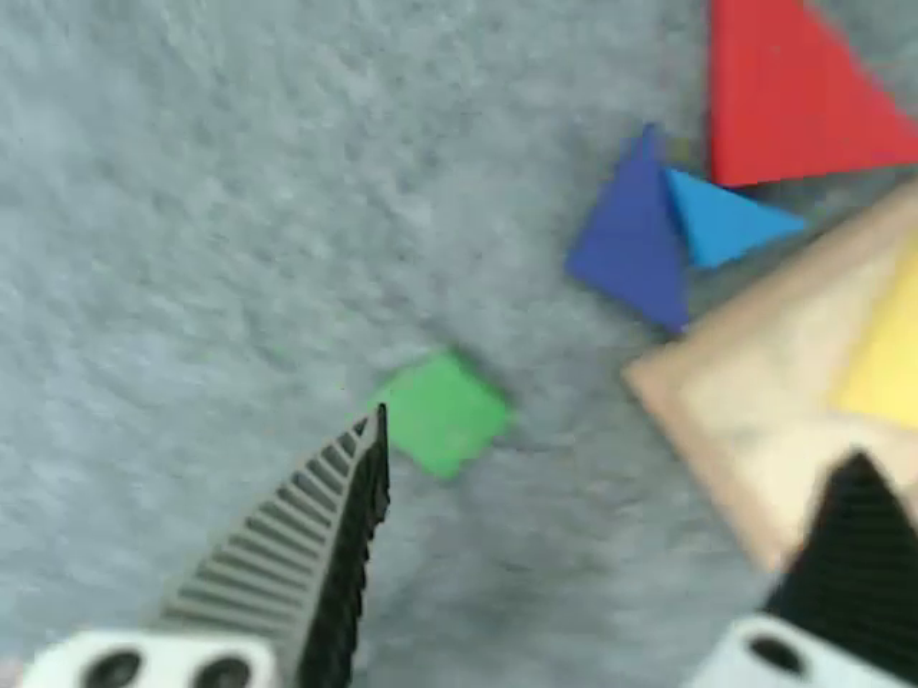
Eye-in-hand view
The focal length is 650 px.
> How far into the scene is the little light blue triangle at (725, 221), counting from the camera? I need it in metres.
Roughly 0.198 m.
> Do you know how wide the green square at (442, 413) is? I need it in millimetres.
I'd say 39 mm.
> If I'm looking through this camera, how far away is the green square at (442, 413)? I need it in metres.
About 0.214 m.
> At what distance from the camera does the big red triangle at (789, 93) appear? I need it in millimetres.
Looks like 186 mm.
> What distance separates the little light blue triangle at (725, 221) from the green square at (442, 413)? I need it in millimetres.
I'd say 106 mm.
